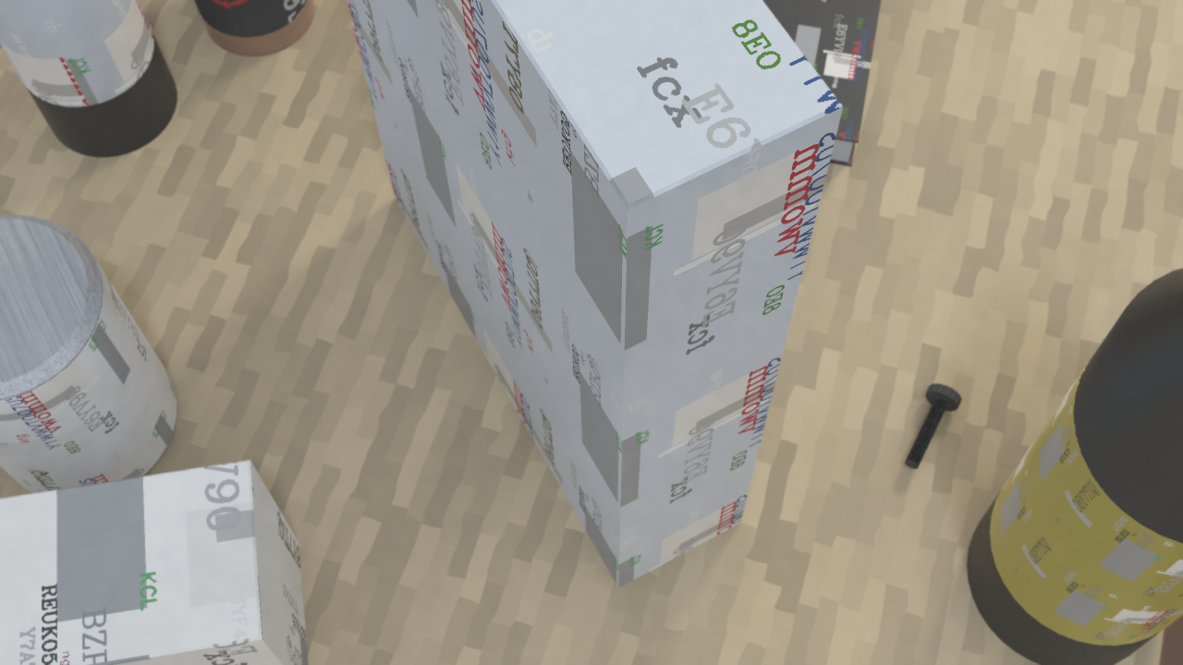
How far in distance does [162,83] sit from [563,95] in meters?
0.382

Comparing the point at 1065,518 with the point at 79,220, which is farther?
the point at 79,220

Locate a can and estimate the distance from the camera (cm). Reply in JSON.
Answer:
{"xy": [73, 367], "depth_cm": 51.5}

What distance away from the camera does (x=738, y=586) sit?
0.583m

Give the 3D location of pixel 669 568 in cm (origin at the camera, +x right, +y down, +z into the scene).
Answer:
(3.1, 9.4, 58.7)

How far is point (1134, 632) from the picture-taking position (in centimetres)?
51.6

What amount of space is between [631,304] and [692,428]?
0.361 ft

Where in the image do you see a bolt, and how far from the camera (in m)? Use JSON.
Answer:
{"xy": [939, 405], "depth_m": 0.607}

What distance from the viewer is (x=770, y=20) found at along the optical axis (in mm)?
347

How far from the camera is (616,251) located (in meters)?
0.350

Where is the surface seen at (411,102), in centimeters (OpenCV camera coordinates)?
(-6.2, -8.0, 51.3)

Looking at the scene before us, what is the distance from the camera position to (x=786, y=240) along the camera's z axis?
38.3 cm

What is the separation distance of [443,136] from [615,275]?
0.147 m

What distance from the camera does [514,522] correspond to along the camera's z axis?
596 millimetres

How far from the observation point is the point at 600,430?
47.0cm

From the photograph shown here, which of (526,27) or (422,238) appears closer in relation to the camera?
(526,27)

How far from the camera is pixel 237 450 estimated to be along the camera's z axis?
0.611 meters

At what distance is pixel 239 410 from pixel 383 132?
13.1 centimetres

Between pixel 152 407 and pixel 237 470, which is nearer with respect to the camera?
pixel 237 470
